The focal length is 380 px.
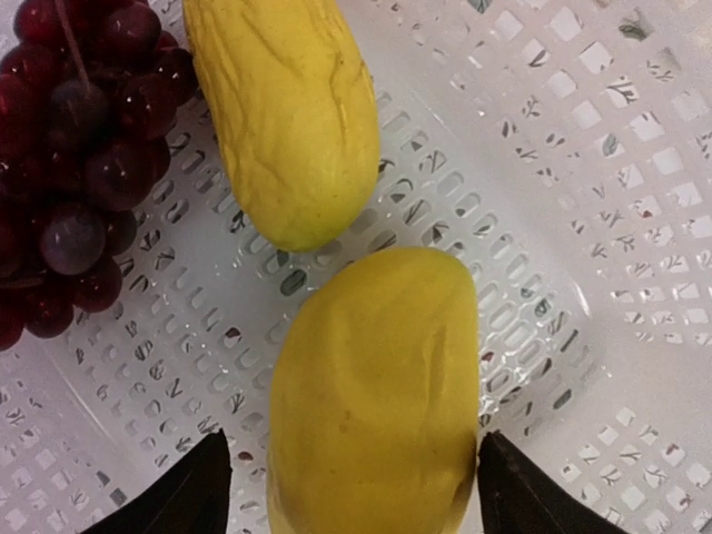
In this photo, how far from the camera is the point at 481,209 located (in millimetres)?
130

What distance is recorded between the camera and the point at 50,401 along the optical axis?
0.439ft

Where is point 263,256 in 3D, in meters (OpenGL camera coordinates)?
(-0.031, 0.002, -0.129)

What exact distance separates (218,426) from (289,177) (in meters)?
0.102

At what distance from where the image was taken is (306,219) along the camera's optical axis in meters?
0.094

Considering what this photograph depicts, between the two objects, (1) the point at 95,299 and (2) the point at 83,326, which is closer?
(1) the point at 95,299

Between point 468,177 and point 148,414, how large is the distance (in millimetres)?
156

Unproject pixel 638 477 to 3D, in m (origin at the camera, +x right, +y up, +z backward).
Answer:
(0.099, -0.075, -0.091)

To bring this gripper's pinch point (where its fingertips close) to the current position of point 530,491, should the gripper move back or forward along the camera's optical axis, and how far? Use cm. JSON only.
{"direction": "back", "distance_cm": 3.1}

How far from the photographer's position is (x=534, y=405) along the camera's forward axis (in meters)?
0.132

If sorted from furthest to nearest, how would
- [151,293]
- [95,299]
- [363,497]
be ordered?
1. [151,293]
2. [95,299]
3. [363,497]

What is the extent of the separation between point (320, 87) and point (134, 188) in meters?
0.057

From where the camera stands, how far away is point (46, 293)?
89 mm

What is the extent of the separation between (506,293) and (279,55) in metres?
0.107

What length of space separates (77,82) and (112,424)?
0.134m

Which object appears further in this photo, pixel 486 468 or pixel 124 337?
pixel 124 337

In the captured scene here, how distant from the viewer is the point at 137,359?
131mm

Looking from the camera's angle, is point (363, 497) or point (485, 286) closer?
point (363, 497)

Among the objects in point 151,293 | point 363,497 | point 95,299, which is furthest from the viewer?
point 151,293

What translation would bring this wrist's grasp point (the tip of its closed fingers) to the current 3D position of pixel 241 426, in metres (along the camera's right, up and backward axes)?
(-0.043, -0.011, -0.038)

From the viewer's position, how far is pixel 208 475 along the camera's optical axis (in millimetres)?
77

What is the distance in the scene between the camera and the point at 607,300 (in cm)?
12.7

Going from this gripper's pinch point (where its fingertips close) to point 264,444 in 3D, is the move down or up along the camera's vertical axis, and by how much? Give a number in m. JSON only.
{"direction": "down", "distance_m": 0.018}

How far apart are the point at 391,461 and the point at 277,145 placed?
78 mm

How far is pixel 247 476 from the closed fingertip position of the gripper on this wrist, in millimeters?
68

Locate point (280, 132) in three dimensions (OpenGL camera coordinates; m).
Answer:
(-0.017, 0.030, -0.084)

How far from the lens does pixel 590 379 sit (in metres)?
0.133
